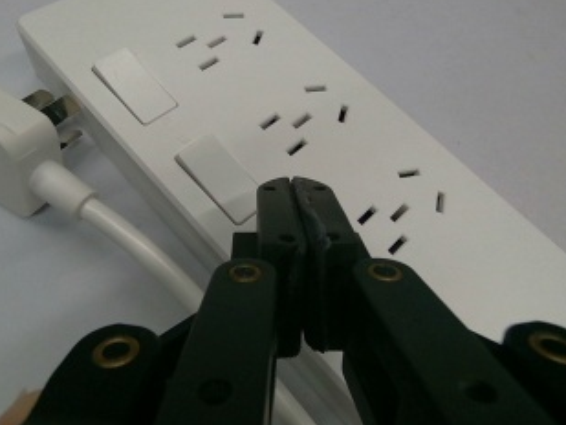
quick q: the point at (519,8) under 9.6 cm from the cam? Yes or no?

No.

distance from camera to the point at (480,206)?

13.1 cm.

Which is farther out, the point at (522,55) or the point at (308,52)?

The point at (522,55).

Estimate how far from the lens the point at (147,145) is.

11.9 cm.

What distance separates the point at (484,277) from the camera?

12.1 cm.

